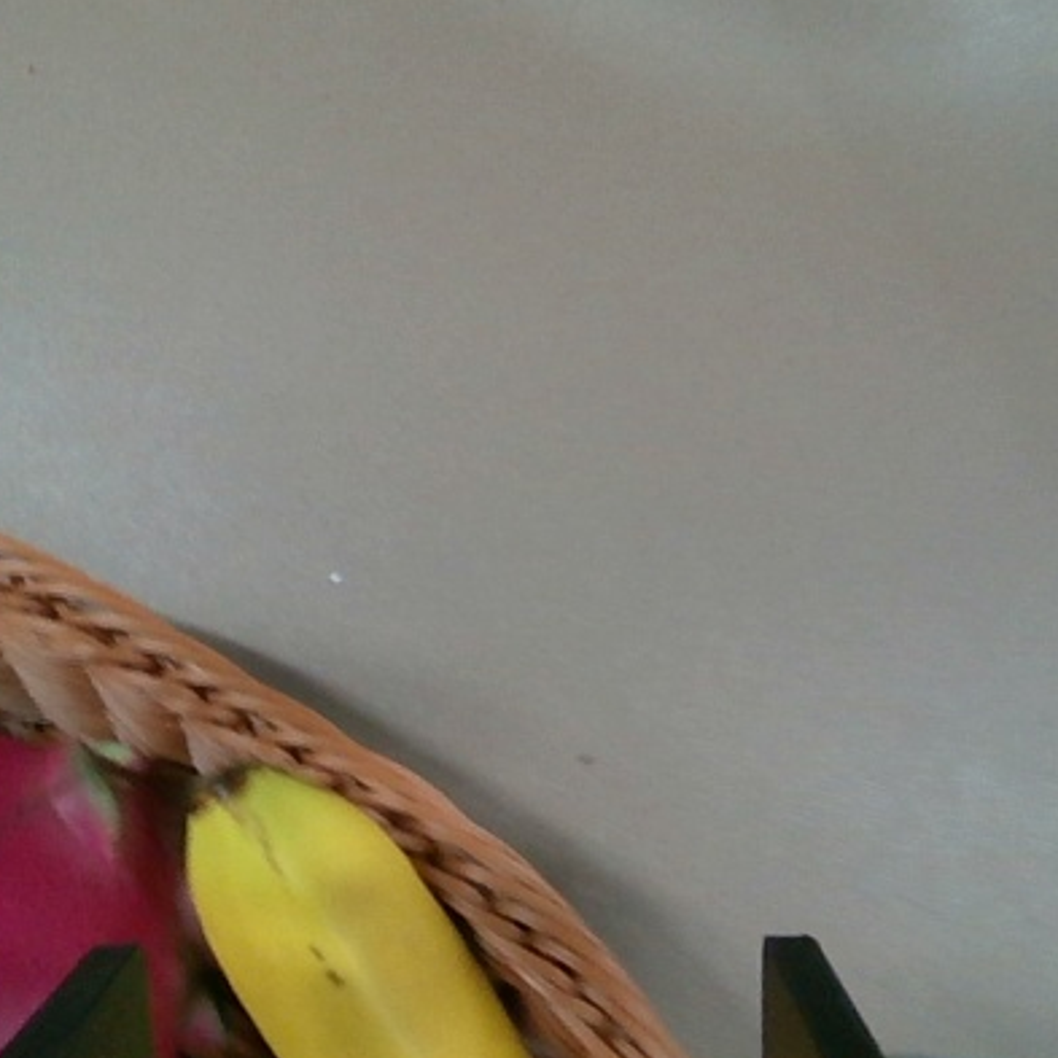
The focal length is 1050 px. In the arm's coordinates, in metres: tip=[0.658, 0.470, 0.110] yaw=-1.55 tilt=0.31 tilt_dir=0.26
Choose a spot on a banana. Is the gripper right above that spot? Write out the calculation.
Banana: at (372, 1002)
Going straight down, the gripper lands at: (488, 925)
Offset right in the image ≈ -0.019 m
Offset up in the image ≈ -0.011 m
Image right, in the arm's axes = (cos(yaw), sin(yaw)) = (cos(-1.55), sin(-1.55)) = (0.021, -1.000)
Image up, in the arm's axes = (-sin(yaw), cos(yaw)) = (1.000, 0.021)
Move = offset right × image right + offset up × image up = -0.019 × (0.021, -1.000) + (-0.011) × (1.000, 0.021) = (-0.011, 0.019) m
Goal = tip + move = (0.658, 0.470) + (-0.011, 0.019) = (0.647, 0.489) m
Length of the move = √((-0.011)² + 0.019²) = 0.022 m
Lined up (within 0.02 m)? 0.022 ≥ 0.02, so no
